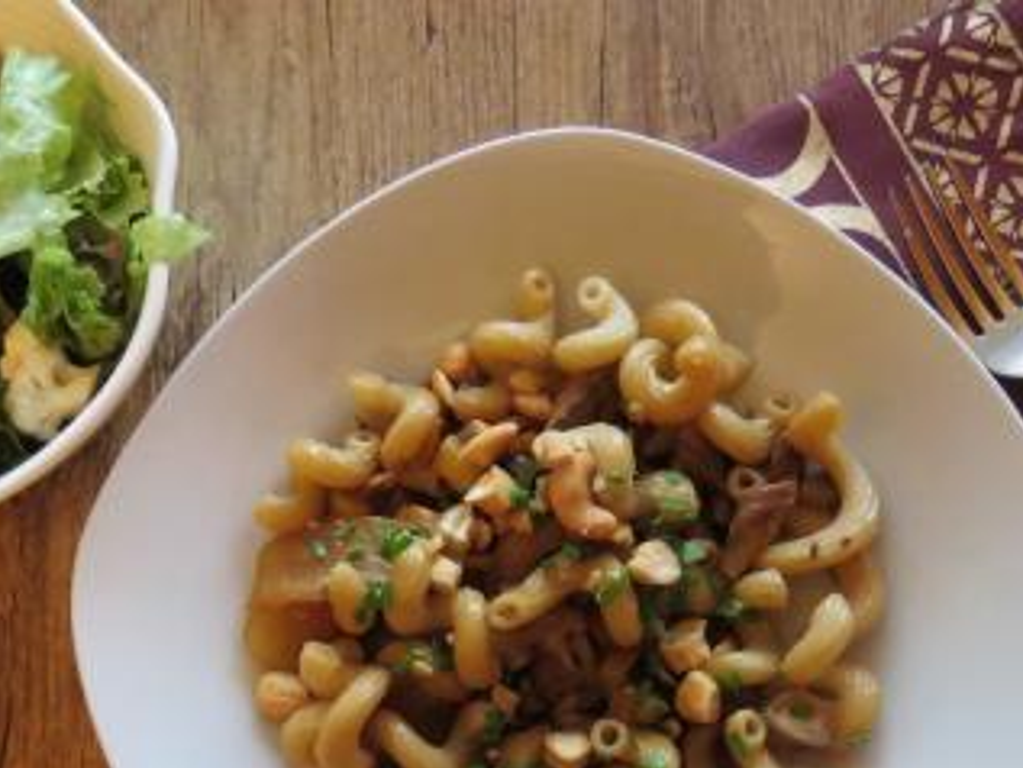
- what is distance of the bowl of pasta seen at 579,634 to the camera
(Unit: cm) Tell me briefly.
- Approximately 53.4 cm.
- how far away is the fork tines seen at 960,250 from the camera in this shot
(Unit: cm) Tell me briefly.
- Roughly 56.6 cm from the viewpoint.
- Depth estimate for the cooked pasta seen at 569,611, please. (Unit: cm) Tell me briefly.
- 53.2 cm, roughly.
